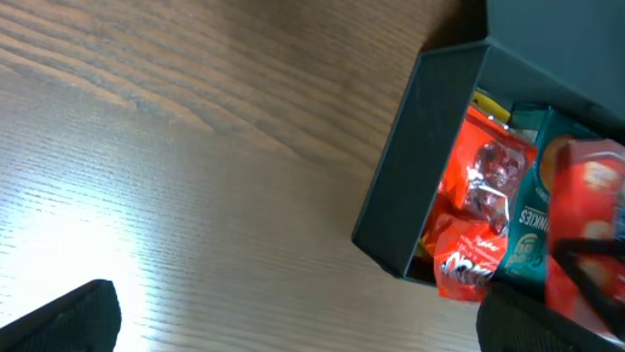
Project the fingertip-to-teal packet seen at (522,270) vector onto the approach axis: how long is it, in metres?
0.207 m.

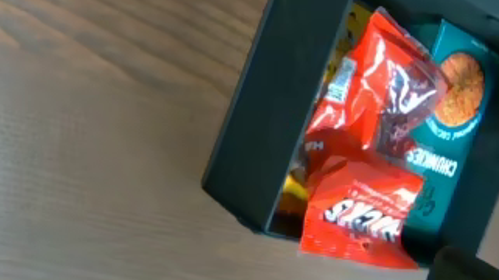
Project the fingertip-to-teal packet seen at (443,136) vector onto the approach axis: how long is it, in metres?
0.259 m.

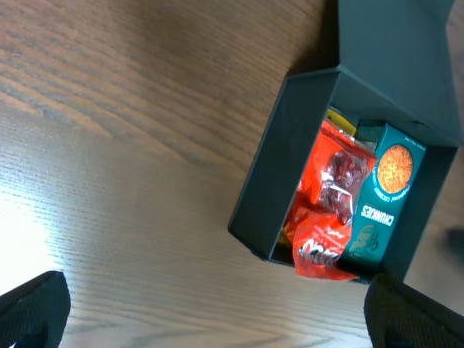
Project the fingertip-to-teal packet seen at (399,150) vector onto the approach axis: how long is it, in metres?
0.277 m.

